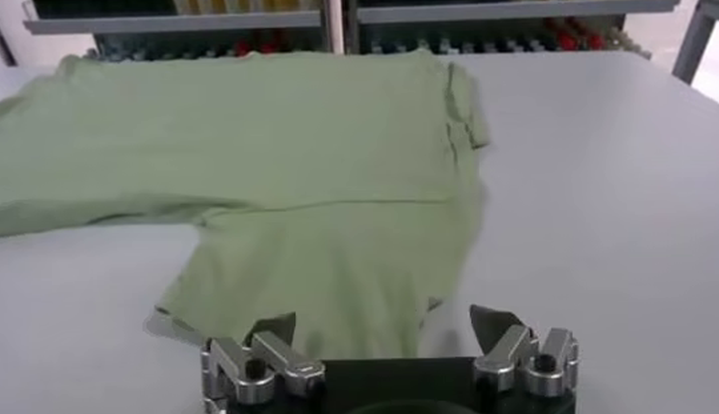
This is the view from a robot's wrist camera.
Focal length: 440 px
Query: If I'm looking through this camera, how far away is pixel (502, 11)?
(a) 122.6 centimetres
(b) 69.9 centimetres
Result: a
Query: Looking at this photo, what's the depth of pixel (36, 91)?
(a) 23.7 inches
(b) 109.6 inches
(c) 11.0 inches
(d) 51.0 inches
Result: a
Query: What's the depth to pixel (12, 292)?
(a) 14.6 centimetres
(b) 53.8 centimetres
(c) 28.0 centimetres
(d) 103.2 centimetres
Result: c
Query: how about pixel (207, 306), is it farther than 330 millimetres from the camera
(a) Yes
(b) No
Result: b
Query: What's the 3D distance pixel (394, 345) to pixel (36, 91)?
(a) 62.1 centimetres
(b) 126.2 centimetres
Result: a
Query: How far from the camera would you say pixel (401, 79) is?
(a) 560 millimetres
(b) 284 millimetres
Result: a
